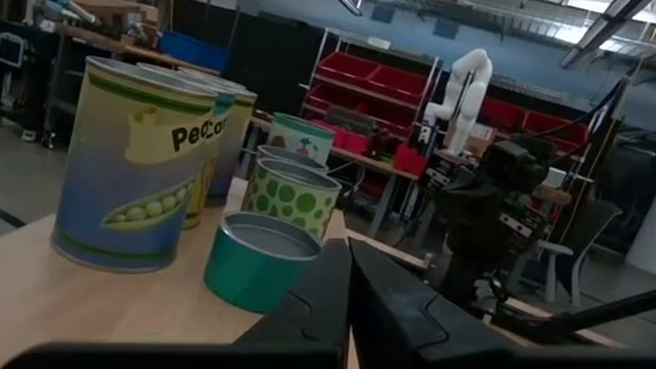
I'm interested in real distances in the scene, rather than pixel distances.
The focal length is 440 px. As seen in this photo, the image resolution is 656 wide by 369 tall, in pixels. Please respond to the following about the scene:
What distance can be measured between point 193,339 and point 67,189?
3.92 inches

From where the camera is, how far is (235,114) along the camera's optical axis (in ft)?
1.133

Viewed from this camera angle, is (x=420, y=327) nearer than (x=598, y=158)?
Yes

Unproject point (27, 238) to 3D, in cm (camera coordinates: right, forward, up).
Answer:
(-15.3, 21.7, -2.7)

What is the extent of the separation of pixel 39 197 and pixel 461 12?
4319 mm

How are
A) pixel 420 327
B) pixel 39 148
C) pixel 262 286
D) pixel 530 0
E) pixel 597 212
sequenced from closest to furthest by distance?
pixel 420 327 < pixel 262 286 < pixel 597 212 < pixel 39 148 < pixel 530 0

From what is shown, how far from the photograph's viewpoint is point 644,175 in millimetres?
4739

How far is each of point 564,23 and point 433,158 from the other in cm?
469.5

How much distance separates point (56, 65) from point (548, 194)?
4.087m

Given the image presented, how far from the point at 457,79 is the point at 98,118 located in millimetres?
2768

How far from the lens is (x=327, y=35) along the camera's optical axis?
4.717 meters

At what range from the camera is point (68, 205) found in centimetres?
21.1

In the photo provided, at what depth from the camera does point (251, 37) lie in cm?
454.7

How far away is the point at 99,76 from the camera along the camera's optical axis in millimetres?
198

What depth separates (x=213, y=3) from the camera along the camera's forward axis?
4733 millimetres

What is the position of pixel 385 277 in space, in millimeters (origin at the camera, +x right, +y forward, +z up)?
(11, 83, -18)

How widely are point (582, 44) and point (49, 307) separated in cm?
508.9

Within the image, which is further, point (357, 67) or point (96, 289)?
point (357, 67)

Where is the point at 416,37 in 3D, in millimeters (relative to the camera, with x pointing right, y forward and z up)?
(976, 4882, 1624)

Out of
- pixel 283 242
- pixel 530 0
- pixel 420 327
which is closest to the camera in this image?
pixel 420 327

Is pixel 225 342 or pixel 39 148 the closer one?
pixel 225 342

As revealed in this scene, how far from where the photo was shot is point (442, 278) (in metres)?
0.748

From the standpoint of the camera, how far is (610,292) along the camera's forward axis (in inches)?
161.31
